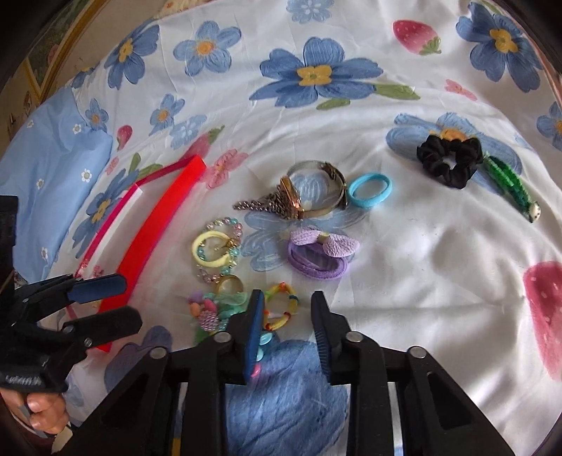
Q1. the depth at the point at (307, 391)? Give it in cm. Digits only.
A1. 9.8

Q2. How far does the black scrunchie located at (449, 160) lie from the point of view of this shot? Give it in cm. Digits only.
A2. 14.9

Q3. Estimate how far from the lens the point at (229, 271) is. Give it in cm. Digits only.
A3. 17.0

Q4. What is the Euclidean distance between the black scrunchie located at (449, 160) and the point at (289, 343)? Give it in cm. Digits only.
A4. 20.5

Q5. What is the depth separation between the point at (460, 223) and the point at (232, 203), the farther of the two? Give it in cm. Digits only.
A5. 9.7

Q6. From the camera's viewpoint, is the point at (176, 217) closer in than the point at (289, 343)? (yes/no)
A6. no

